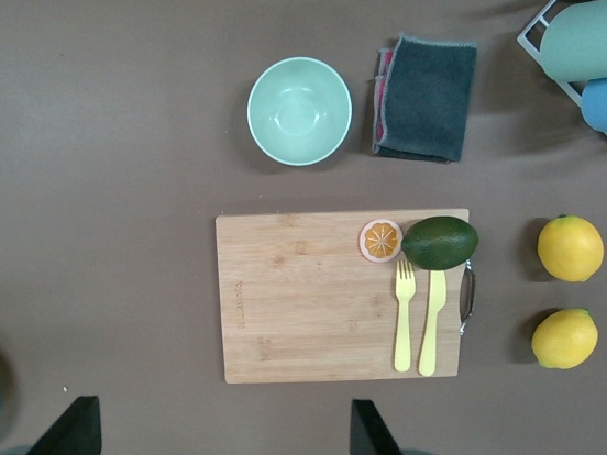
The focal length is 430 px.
depth of the cutting board seen at (310, 308): 0.58 m
EE-frame delta to the mint green bowl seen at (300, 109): right: 0.07 m; up: 0.20 m; forward: 0.39 m
sideways move to the cutting board seen at (310, 308): right: 0.09 m
